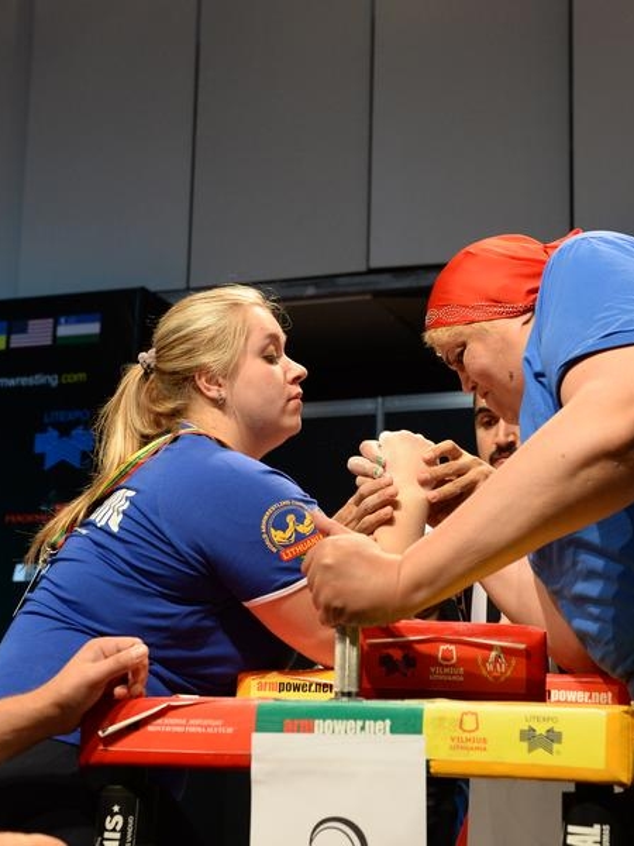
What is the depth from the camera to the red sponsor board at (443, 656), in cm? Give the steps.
Edges: (361, 657), (547, 660)
Actual size across the view ≈ 20.1 cm
Size in the image = √((547 − 361)² + (660 − 657)²) = 186 px
Focal length ≈ 1210 px
Distance from the camera = focal length × actual size ÷ size in the image = 1210 × 20.1 ÷ 186 = 130.8 cm
